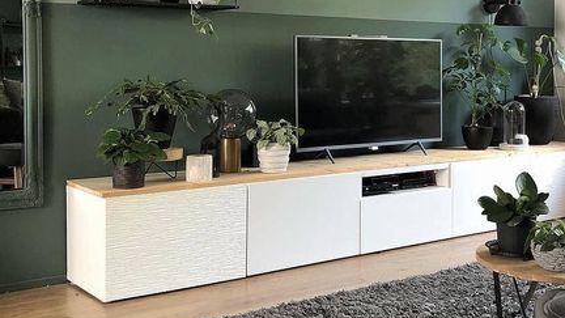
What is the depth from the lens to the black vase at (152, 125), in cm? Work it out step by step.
Edges: (131, 110), (171, 143)
Physical size across the line of sight ≈ 24.6 cm
Apparent size = √((171 − 131)² + (143 − 110)²) = 52 px
Focal length ≈ 810 px
Distance = focal length × physical size / apparent size = 810 × 24.6 / 52 = 383.2 cm
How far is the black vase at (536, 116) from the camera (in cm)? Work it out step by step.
Edges: (540, 94), (540, 145)
Physical size across the line of sight ≈ 33.6 cm
Apparent size = 145 − 94 = 51 px
Distance = focal length × physical size / apparent size = 810 × 33.6 / 51 = 533.6 cm
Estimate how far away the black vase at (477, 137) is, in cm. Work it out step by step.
Edges: (462, 134), (493, 134)
Physical size across the line of sight ≈ 19.5 cm
Apparent size = 493 − 462 = 31 px
Distance = focal length × physical size / apparent size = 810 × 19.5 / 31 = 509.5 cm
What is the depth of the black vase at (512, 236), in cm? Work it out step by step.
Edges: (523, 220), (523, 257)
Physical size across the line of sight ≈ 12.7 cm
Apparent size = 257 − 220 = 37 px
Distance = focal length × physical size / apparent size = 810 × 12.7 / 37 = 278.0 cm
